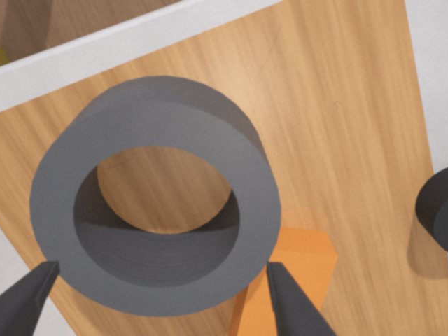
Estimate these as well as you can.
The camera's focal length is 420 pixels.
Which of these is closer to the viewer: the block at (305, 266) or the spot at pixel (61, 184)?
spot at pixel (61, 184)
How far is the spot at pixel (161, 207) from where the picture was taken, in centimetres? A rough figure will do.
24
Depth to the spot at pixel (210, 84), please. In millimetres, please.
216
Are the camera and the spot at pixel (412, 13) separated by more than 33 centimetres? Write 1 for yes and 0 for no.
0
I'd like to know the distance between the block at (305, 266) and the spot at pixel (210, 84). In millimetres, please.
113
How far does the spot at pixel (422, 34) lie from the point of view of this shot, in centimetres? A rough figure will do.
21
